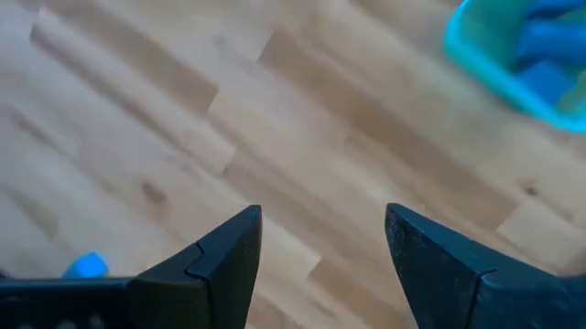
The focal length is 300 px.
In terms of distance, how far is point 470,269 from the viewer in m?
0.062

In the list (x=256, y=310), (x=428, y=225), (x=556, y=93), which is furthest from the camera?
(x=256, y=310)

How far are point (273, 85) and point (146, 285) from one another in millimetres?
281

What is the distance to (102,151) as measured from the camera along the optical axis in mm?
356

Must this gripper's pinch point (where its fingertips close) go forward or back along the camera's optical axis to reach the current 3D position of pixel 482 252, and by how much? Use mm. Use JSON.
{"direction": "back", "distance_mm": 42}

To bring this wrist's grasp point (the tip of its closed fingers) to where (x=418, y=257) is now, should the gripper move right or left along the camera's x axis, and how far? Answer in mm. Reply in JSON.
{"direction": "right", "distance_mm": 23}

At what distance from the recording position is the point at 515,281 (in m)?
0.055

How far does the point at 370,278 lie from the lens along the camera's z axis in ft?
1.052

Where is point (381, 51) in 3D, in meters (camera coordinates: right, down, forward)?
(0.079, -0.108, 0.278)

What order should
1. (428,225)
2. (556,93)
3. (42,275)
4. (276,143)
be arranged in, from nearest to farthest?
(428,225)
(556,93)
(276,143)
(42,275)

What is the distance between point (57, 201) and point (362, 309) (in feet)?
1.328

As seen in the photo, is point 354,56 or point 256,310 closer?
point 354,56

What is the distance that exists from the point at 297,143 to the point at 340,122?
0.049 m

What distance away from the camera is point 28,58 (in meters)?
0.351

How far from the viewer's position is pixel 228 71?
1.015 ft

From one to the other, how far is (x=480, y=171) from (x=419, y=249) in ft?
0.804

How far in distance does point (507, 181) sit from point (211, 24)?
330 millimetres

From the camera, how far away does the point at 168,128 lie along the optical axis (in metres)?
0.334

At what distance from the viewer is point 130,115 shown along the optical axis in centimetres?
34.0

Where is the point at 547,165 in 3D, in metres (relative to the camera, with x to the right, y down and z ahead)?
(0.229, 0.000, 0.269)

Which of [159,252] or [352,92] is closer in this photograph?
[352,92]

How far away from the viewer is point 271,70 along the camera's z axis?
301 mm

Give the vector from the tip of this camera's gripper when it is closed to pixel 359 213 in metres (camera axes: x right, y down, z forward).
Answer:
(0.054, 0.031, 0.201)

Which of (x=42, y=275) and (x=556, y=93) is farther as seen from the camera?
(x=42, y=275)

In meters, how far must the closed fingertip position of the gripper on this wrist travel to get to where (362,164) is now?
0.200

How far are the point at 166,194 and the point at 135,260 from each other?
0.103m

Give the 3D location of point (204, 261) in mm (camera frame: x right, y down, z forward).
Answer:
(-20, 21, 64)
